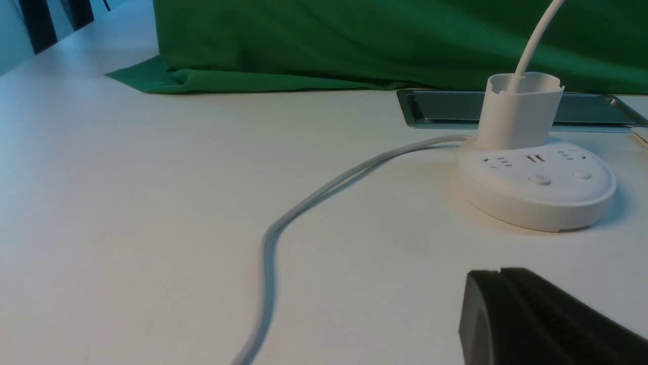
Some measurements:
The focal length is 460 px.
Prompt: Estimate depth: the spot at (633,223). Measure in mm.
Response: 388 mm.

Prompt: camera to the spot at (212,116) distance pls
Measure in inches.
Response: Depth: 21.7 in.

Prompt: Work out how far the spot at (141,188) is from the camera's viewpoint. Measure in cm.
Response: Close to 42.1 cm.

